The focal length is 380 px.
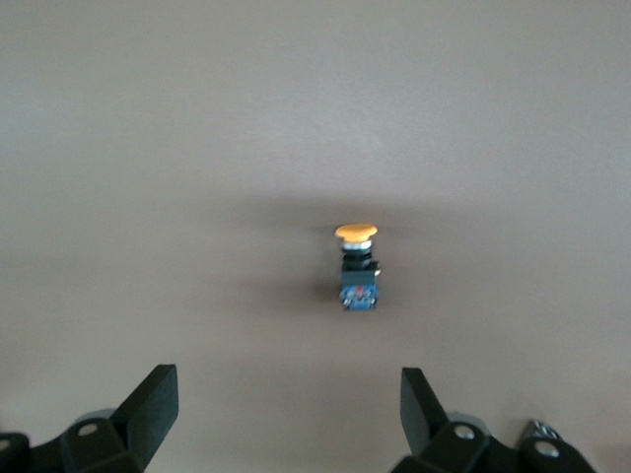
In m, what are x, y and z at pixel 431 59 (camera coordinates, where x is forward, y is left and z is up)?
(0.345, -0.103, 0.163)

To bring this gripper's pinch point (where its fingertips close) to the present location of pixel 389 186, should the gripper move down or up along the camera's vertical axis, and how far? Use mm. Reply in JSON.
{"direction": "up", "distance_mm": 109}

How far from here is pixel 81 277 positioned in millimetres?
411

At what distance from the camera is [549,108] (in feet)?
1.133

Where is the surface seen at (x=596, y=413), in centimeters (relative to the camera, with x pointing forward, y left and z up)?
(39.7, -29.3, -18.4)

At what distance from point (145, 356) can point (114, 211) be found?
163mm

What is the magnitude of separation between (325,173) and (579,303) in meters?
0.283

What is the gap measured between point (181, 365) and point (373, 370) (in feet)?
0.690

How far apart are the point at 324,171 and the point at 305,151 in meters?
0.027

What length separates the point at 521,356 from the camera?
1.283 feet

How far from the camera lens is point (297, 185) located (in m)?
0.376

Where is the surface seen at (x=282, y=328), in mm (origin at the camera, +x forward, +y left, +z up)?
(405, 38, -96)

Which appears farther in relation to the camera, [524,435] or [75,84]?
[524,435]

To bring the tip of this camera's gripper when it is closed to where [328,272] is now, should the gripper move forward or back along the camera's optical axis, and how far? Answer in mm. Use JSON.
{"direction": "forward", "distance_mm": 226}

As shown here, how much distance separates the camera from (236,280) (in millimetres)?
398

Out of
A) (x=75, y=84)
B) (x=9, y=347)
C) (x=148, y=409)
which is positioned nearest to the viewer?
(x=148, y=409)

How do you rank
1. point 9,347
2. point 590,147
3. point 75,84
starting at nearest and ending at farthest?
point 590,147 < point 75,84 < point 9,347

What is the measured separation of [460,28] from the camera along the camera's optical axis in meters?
0.338

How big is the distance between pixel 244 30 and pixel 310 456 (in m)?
0.454

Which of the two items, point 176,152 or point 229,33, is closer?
point 229,33

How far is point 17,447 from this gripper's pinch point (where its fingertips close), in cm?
9.3

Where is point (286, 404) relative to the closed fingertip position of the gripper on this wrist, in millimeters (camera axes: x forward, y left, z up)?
(257, 24, -125)

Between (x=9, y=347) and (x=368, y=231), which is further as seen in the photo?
(x=9, y=347)

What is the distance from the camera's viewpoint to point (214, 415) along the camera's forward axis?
430mm

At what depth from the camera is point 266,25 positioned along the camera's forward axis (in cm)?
35.0

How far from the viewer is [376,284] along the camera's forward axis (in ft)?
1.197

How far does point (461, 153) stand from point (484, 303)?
15.1cm
